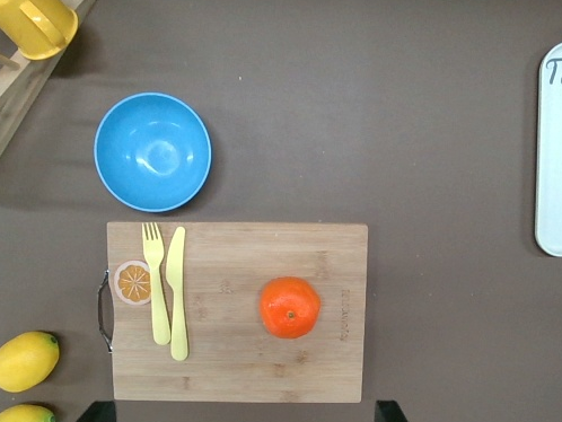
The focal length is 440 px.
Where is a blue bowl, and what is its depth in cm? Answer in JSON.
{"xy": [151, 139], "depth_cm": 52.8}
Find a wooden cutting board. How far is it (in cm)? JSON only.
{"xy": [237, 363], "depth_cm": 57.1}
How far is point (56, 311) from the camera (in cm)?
57.1
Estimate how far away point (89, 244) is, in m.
0.561
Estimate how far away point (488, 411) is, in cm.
59.1
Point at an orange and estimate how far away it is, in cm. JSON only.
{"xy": [289, 307], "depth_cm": 50.3}
